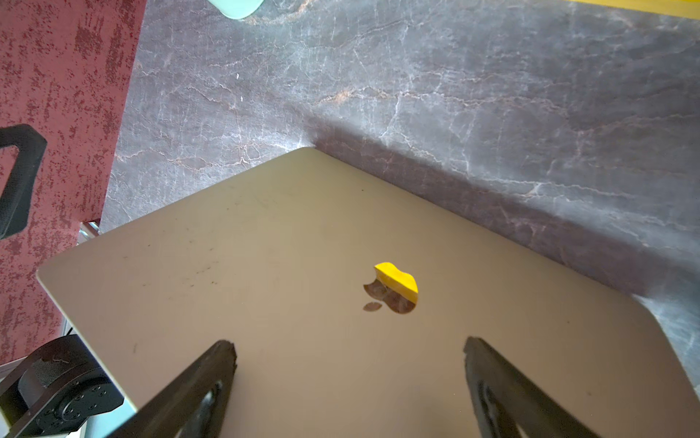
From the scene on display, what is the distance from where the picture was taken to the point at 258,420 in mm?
90

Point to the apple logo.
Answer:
[392,291]

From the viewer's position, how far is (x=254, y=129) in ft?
1.024

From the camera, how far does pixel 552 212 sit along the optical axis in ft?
0.644

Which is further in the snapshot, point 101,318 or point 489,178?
point 489,178

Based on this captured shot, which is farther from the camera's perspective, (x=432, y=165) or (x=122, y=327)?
(x=432, y=165)

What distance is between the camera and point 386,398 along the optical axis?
10.2 cm

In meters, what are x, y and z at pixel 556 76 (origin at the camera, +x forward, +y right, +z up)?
(0.193, 0.167, 0.101)

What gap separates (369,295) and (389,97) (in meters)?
0.187

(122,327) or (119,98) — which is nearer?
(122,327)

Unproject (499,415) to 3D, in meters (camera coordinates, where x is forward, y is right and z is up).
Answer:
(0.077, 0.048, -0.059)

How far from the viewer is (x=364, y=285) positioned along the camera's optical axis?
142 mm

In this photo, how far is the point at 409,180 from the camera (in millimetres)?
239

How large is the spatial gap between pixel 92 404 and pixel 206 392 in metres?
0.321

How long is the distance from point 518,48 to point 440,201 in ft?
0.429

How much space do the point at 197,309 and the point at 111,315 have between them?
36 millimetres

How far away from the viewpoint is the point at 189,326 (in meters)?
0.112

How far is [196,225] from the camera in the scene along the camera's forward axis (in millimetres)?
161
